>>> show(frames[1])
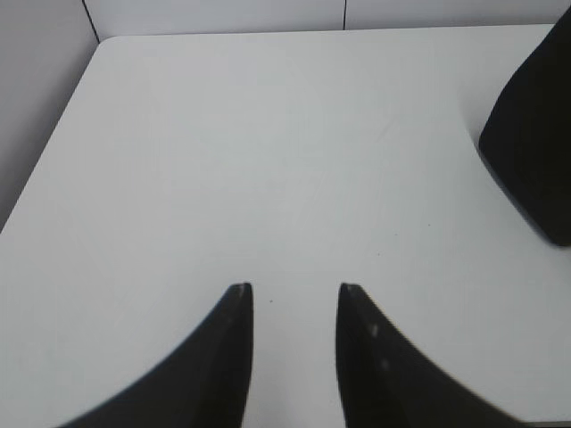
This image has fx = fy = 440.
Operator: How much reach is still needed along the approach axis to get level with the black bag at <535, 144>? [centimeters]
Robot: Approx. 33.3 cm
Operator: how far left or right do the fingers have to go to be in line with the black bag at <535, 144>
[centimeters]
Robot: 24.4 cm to the right
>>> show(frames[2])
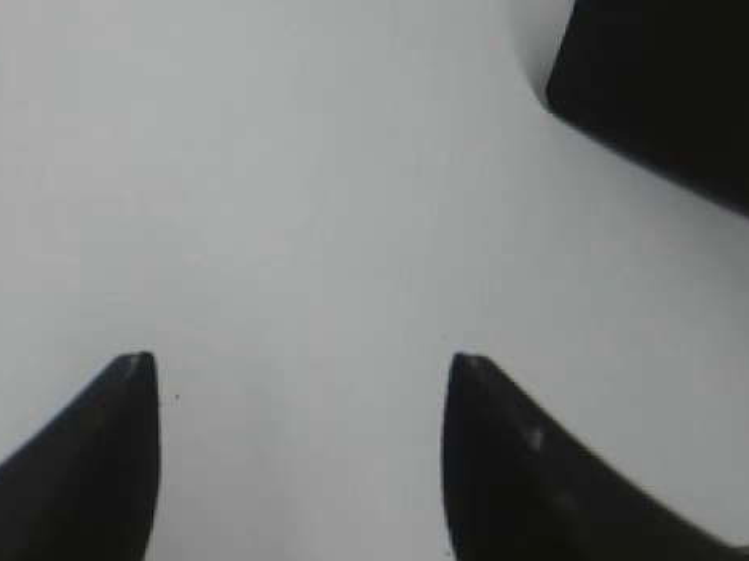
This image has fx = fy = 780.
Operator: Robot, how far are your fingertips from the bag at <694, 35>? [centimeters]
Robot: Approx. 39.1 cm
